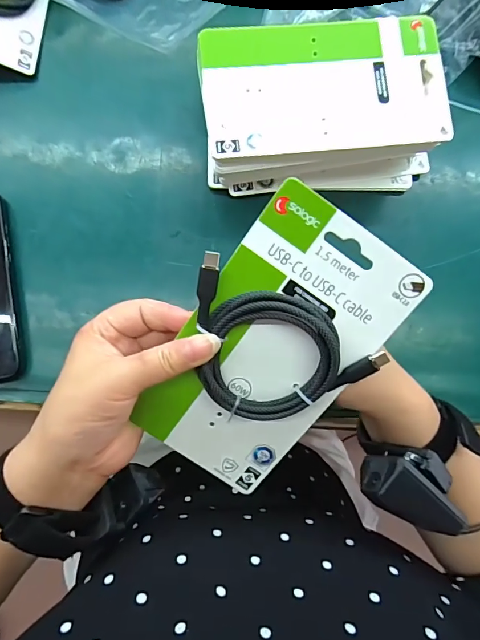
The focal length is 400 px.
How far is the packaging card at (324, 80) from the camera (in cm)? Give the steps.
Opposite edges: (202, 98), (446, 83)
Actual size ~ 18.3 cm
Apparent size = sqrt((446 - 202)**2 + (98 - 83)**2) = 244 px
Distance from the camera = focal length * actual size / apparent size = 400 * 18.3 / 244 = 30.0 cm
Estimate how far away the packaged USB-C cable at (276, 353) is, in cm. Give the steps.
Opposite edges: (362, 225), (187, 458)
Actual size ~ 17.0 cm
Apparent size = sqrt((362 - 187)**2 + (458 - 225)**2) = 291 px
Distance from the camera = focal length * actual size / apparent size = 400 * 17.0 / 291 = 23.4 cm
